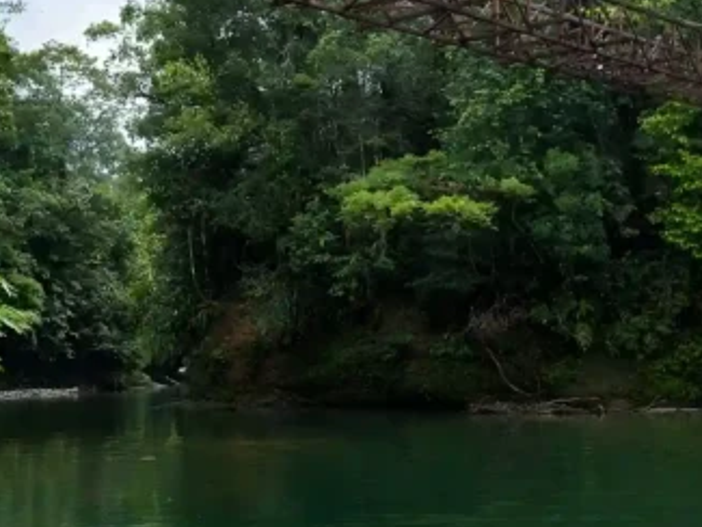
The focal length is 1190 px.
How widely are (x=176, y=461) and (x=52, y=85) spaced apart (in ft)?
101

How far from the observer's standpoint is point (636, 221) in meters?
33.1

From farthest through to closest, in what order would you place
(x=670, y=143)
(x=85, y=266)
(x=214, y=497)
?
1. (x=85, y=266)
2. (x=670, y=143)
3. (x=214, y=497)

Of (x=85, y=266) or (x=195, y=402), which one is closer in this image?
(x=195, y=402)

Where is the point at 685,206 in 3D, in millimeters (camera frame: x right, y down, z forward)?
(8216, -1417, 30282)

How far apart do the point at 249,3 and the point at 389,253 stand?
9805mm

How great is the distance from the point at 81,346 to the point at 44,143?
28.8 ft

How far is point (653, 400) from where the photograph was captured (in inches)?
1206

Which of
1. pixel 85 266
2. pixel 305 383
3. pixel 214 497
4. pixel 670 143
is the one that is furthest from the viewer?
pixel 85 266

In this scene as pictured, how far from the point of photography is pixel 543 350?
32.6 meters

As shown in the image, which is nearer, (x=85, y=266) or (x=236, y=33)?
(x=236, y=33)

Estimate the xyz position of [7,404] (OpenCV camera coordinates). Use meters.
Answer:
(-12.31, 5.08, 41.68)

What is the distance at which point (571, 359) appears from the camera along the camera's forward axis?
32139mm

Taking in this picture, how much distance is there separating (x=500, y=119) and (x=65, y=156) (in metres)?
23.7

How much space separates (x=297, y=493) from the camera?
1588cm

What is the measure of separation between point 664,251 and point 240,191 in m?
12.7

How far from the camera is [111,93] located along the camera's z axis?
151 ft

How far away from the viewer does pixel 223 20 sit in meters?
38.0

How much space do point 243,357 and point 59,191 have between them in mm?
13461

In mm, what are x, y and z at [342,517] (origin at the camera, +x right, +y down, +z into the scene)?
(-110, 2914, 13699)

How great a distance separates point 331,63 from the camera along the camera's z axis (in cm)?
3432

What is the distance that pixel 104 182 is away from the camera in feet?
214
